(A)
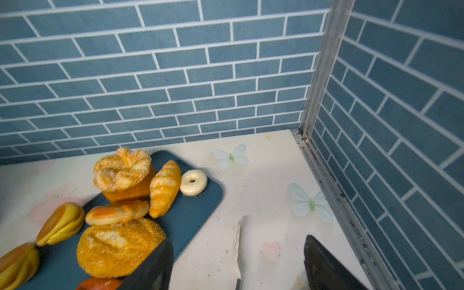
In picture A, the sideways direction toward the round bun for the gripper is left.
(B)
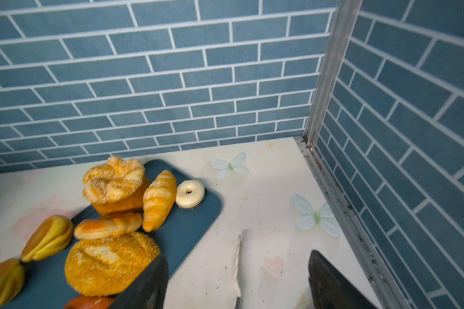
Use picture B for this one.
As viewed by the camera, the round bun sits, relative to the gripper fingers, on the left.
